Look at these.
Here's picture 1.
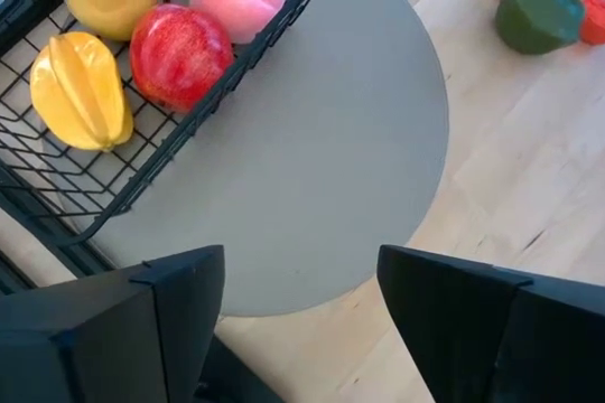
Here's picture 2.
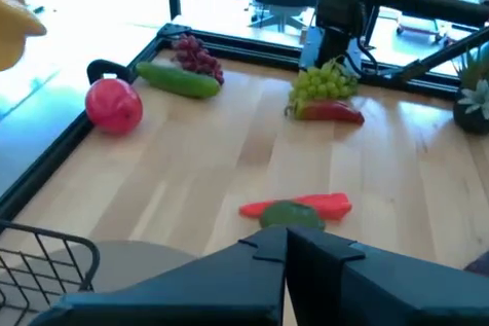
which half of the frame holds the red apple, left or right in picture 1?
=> Left
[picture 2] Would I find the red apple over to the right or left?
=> Left
